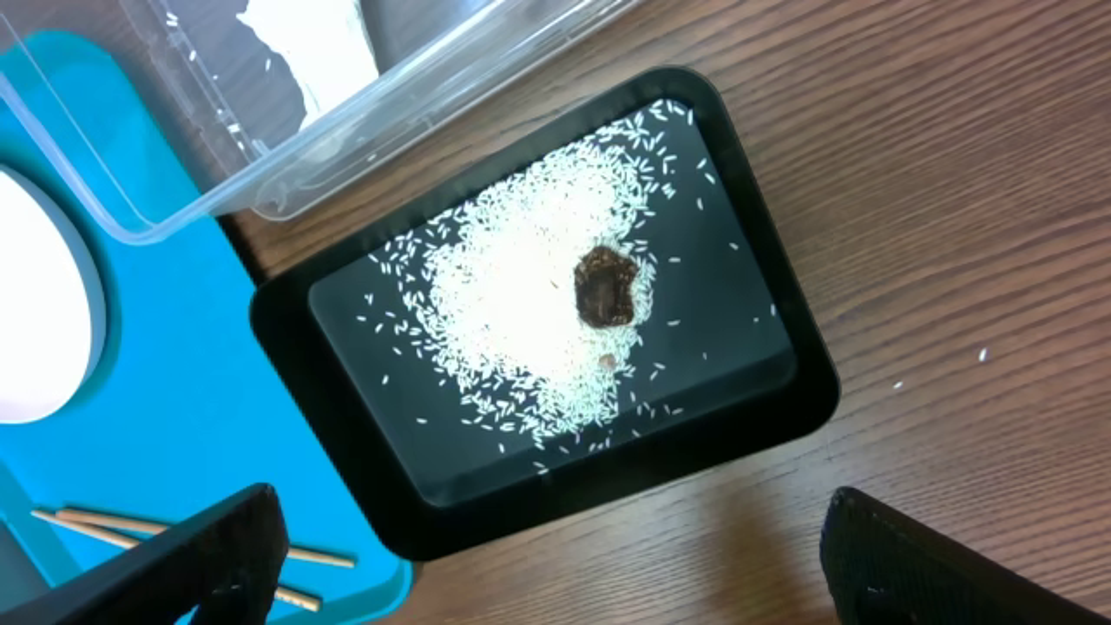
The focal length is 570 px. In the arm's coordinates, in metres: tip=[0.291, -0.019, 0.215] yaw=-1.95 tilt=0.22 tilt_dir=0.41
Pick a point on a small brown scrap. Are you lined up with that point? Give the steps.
Small brown scrap: pixel (604, 285)
Spot straight below the gripper: (616, 263)
Offset right in the image: about -0.006 m
Offset up in the image: about -0.012 m
Image right, in the arm's axes = (cos(yaw), sin(yaw)) = (cos(-1.95), sin(-1.95)) = (-0.370, -0.929)
Image up, in the arm's axes = (-sin(yaw), cos(yaw)) = (0.929, -0.370)
Move = offset right * image right + offset up * image up = -0.006 * (-0.370, -0.929) + (-0.012) * (0.929, -0.370) = (-0.009, 0.010) m
Goal = tip + move = (0.291, -0.019) + (-0.009, 0.010) = (0.282, -0.009) m
Length of the move = sqrt((-0.009)^2 + 0.010^2) = 0.013 m
Lined up (within 0.02 m)? 0.013 < 0.02, so yes
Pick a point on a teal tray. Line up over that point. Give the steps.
Teal tray: pixel (157, 433)
Spot straight below the gripper: (616, 263)
Offset right in the image: about -0.320 m
Offset up in the image: about -0.134 m
Image right, in the arm's axes = (cos(yaw), sin(yaw)) = (cos(-1.95), sin(-1.95)) = (-0.370, -0.929)
Image up, in the arm's axes = (-sin(yaw), cos(yaw)) = (0.929, -0.370)
Move = offset right * image right + offset up * image up = -0.320 * (-0.370, -0.929) + (-0.134) * (0.929, -0.370) = (-0.006, 0.347) m
Goal = tip + move = (0.291, -0.019) + (-0.006, 0.347) = (0.285, 0.328) m
Length of the move = sqrt((-0.006)^2 + 0.347^2) = 0.347 m
Lined up to begin with (within 0.02 m)? 0.347 >= 0.02, so no
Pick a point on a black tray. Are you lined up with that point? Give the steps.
Black tray: pixel (762, 408)
Spot straight below the gripper: (616, 263)
Offset right in the image: about 0.084 m
Offset up in the image: about -0.078 m
Image right, in the arm's axes = (cos(yaw), sin(yaw)) = (cos(-1.95), sin(-1.95)) = (-0.370, -0.929)
Image up, in the arm's axes = (-sin(yaw), cos(yaw)) = (0.929, -0.370)
Move = offset right * image right + offset up * image up = 0.084 * (-0.370, -0.929) + (-0.078) * (0.929, -0.370) = (-0.104, -0.049) m
Goal = tip + move = (0.291, -0.019) + (-0.104, -0.049) = (0.187, -0.068) m
Length of the move = sqrt((-0.104)^2 + (-0.049)^2) = 0.115 m
Lined up (within 0.02 m)? 0.115 >= 0.02, so no
